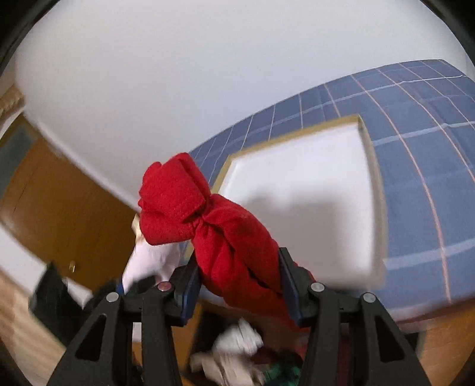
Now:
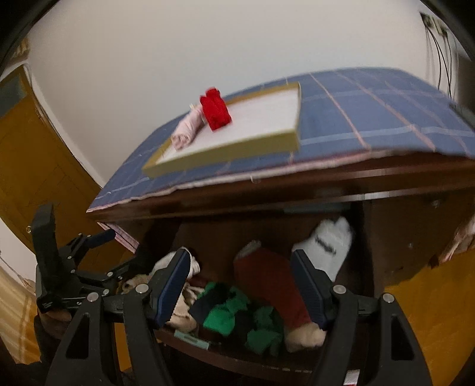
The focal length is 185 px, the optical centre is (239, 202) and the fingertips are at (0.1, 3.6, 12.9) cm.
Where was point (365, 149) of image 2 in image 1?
[447, 299]
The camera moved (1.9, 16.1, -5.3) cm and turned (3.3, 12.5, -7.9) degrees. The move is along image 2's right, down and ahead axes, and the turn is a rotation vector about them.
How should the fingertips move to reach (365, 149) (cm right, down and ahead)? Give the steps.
Same point in image 1: (447, 299)
Lens distortion: too large to triangulate
Estimated depth ≈ 15.5 cm
Right of the camera ≈ 13.3 cm
Down from the camera ≈ -5.5 cm
From the fingertips = (right, down, depth) − fingertips = (13.3, -5.5, 15.5) − (0.1, 3.6, 12.9) = (13.2, -9.1, 2.6) cm
Between the fingers? no
